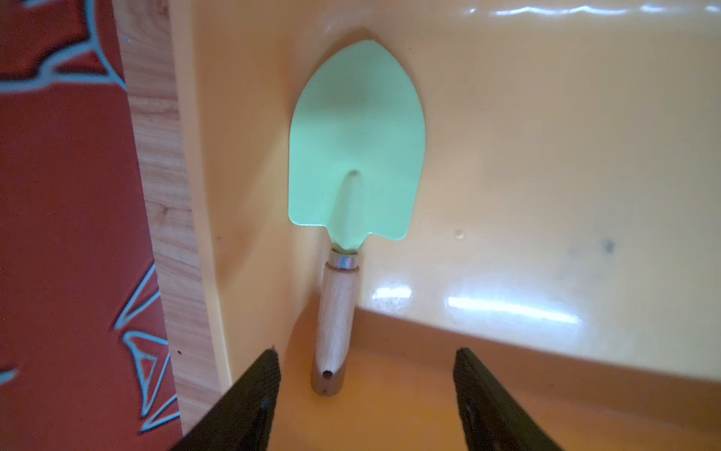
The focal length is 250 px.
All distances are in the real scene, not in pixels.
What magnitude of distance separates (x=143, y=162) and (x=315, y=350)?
0.172 m

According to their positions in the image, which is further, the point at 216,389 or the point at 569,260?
the point at 216,389

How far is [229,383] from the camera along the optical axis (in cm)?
12.1

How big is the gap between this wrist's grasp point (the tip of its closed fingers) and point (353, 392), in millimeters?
91

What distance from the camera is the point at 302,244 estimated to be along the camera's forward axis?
163mm

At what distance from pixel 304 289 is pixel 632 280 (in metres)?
0.190

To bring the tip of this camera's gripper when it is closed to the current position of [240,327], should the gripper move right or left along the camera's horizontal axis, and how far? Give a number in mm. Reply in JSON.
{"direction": "left", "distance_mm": 61}

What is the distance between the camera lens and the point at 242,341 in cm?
12.4

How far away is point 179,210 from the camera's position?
185 millimetres

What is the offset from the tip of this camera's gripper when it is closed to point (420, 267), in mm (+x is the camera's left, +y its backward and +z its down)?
(-35, -62, -22)

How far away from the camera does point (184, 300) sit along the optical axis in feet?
0.693

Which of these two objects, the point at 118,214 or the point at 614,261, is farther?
the point at 118,214

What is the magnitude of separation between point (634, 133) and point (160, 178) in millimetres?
277

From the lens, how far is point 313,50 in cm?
12.6

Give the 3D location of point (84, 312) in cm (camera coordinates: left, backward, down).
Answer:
(22.1, -19.9, 7.0)

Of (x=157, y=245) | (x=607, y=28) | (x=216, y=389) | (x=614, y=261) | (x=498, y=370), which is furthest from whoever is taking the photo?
(x=216, y=389)

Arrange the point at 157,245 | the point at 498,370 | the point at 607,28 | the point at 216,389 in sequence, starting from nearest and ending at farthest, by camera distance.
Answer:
1. the point at 607,28
2. the point at 498,370
3. the point at 157,245
4. the point at 216,389

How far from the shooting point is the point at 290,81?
0.407 ft

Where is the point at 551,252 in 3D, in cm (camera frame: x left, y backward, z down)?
(-10.2, -13.8, 1.7)

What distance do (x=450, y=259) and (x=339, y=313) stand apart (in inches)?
2.90

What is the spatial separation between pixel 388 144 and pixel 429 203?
3.9cm

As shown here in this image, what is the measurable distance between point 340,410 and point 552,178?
0.174 metres

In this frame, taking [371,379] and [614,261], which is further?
[371,379]

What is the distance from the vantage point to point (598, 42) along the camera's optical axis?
0.352 ft

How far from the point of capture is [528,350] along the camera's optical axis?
161 millimetres

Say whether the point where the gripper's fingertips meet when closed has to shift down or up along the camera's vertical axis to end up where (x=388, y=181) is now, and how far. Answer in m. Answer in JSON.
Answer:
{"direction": "up", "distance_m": 0.069}

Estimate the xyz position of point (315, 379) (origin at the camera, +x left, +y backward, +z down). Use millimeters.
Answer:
(31, -160, 96)
